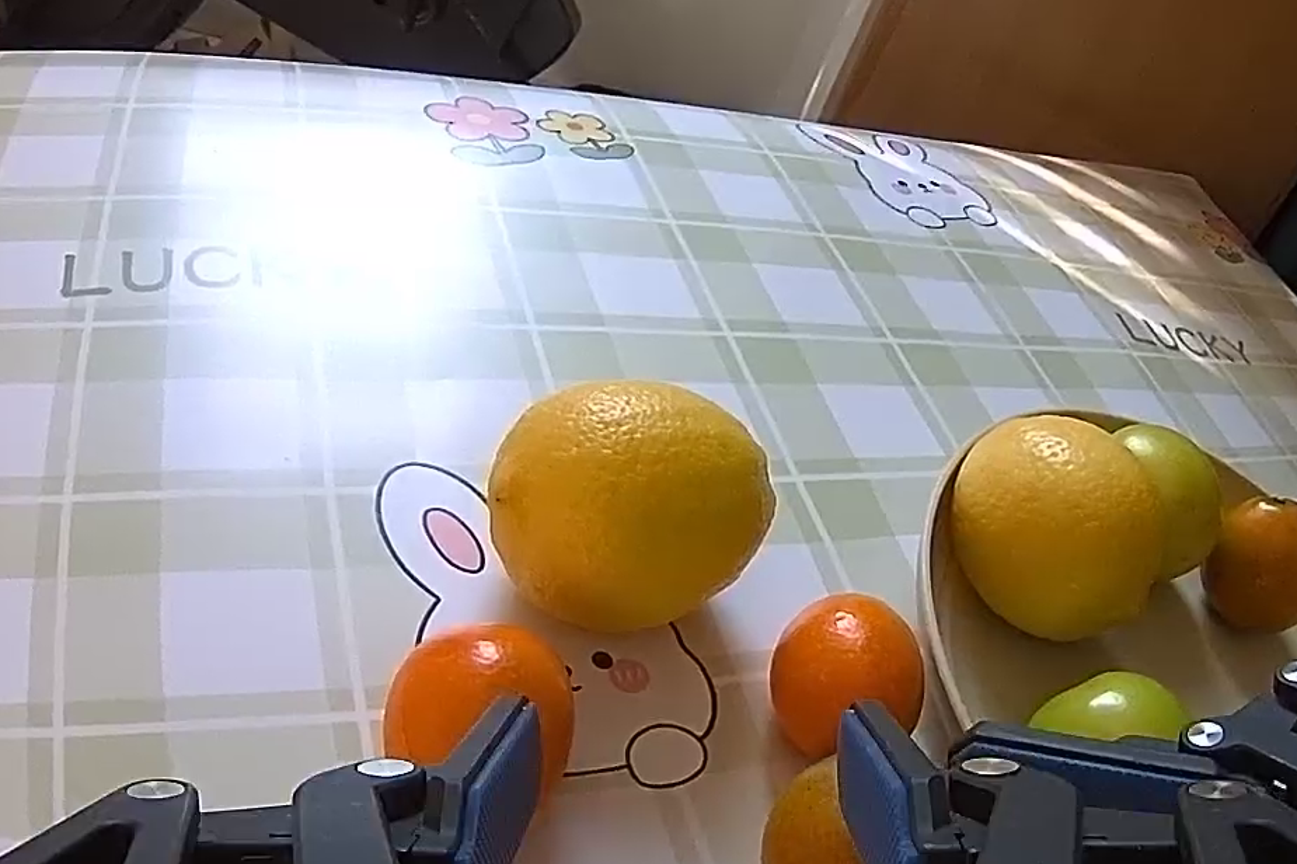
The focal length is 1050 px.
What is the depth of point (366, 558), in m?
0.230
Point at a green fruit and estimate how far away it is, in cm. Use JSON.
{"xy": [1108, 706], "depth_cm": 21.4}
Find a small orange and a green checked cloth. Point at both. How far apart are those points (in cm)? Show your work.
Small orange: pixel (843, 650), depth ≈ 22.0 cm
Green checked cloth: pixel (41, 428), depth ≈ 22.0 cm
Gap in the image plane ≈ 19.5 cm
Depth gap = 22.0 - 22.0 = 0.0 cm
Total distance = sqrt(gap in the image plane^2 + depth gap^2) = sqrt(19.5^2 + 0.0^2) = 19.5 cm
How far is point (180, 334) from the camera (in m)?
0.255
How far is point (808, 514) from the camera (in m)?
0.286
